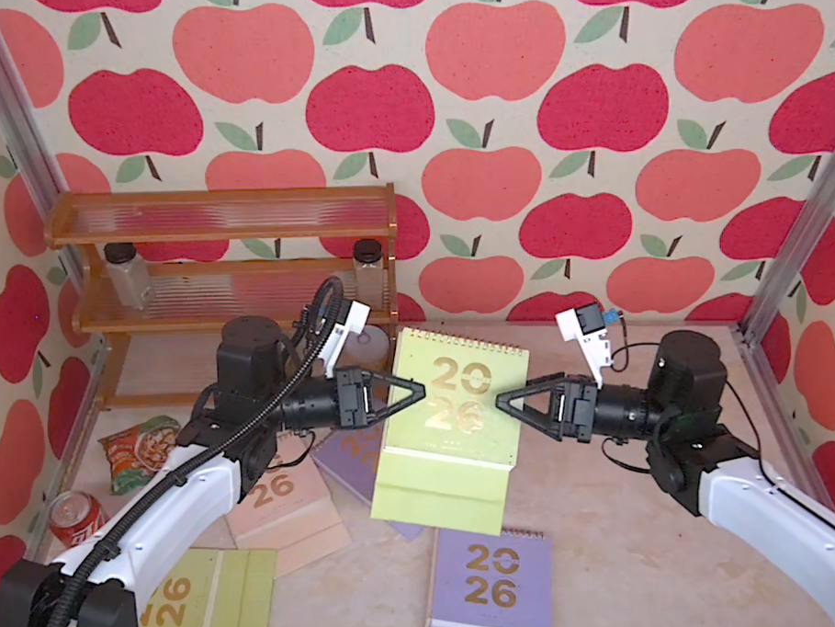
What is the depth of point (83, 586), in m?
0.46
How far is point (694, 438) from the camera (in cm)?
69.2
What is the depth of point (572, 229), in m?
1.12
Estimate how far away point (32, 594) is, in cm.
44.7
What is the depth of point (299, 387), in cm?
60.4
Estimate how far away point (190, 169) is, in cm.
103.5
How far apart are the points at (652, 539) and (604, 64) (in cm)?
66.7
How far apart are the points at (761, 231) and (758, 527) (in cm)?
72.6
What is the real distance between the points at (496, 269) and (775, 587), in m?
0.64
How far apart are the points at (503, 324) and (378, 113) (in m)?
0.46
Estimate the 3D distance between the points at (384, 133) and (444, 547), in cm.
60.6
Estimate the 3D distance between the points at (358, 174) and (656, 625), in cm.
77.7
